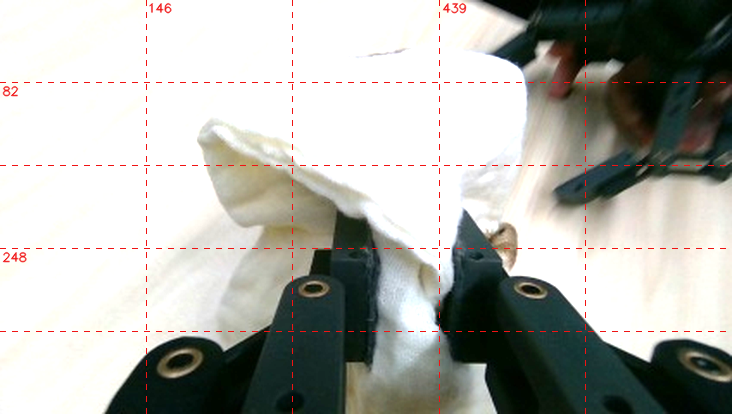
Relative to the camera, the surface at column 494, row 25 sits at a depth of 11.7 inches.
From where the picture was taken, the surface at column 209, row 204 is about 6.9 inches away.
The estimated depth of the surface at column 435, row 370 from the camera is 3.2 inches.
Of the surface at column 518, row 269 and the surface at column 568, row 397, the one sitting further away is the surface at column 518, row 269.
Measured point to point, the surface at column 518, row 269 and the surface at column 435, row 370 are 4.6 inches apart.
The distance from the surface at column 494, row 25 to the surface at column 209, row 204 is 10.2 inches.
